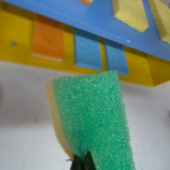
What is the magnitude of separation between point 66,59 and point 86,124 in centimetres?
23.0

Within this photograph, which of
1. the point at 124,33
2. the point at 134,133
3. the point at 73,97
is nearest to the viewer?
the point at 73,97

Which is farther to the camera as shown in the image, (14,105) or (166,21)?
(166,21)

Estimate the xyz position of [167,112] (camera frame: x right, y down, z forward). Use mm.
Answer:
(302, 95, 461)

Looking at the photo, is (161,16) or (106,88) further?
(161,16)

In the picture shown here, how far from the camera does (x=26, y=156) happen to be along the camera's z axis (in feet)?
0.682

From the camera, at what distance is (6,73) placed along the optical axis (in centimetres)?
23.6

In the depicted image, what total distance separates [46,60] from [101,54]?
16.8cm

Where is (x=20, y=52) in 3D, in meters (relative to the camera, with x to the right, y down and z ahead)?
(-0.133, -0.062, 0.252)

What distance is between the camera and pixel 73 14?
17.1 cm

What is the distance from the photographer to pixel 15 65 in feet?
0.821

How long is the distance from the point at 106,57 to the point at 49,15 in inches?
9.27

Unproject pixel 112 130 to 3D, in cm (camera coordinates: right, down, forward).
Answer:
(2.4, 3.7, 10.8)

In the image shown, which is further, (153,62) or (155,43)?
(153,62)

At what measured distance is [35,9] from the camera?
5.95 inches

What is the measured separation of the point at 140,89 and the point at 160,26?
7.72 inches

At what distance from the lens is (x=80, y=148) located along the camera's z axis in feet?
0.295

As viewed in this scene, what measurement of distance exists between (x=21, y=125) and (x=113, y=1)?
27.0cm

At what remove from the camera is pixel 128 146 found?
118mm

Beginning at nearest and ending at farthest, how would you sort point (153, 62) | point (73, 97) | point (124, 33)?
1. point (73, 97)
2. point (124, 33)
3. point (153, 62)

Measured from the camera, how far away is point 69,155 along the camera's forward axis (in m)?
0.088

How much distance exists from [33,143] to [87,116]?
17.3cm

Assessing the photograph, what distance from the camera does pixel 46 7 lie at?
152 millimetres
